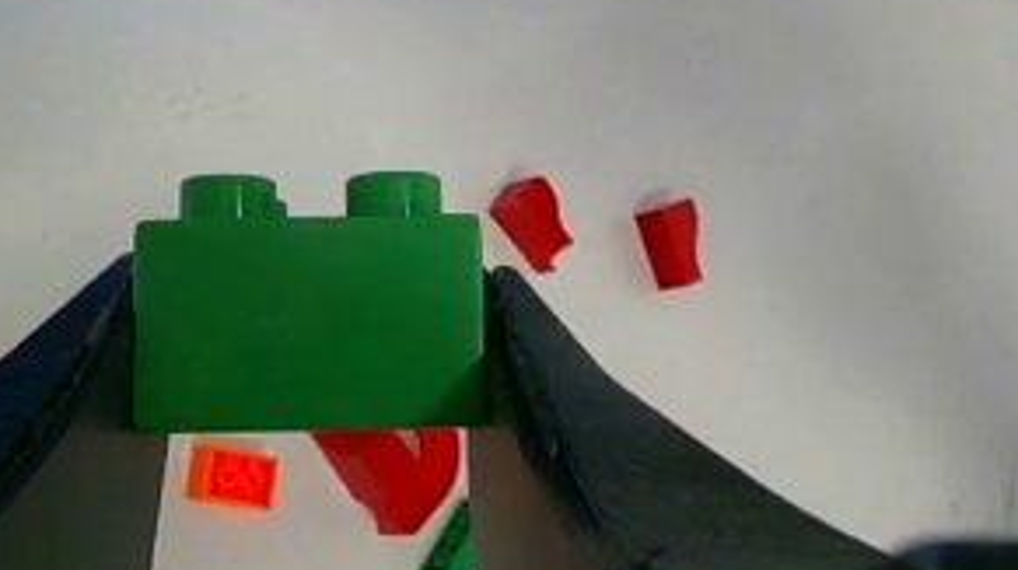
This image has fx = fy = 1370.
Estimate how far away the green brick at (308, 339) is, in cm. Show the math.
Actual size ~ 1.9 cm
Edges: (306, 220), (310, 433)
Apparent size = sqrt((310 - 306)**2 + (433 - 220)**2) = 213 px
Depth = focal length * actual size / apparent size = 1370 * 1.9 / 213 = 12.2 cm
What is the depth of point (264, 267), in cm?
12.3
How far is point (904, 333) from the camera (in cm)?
62.8
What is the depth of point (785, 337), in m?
0.576
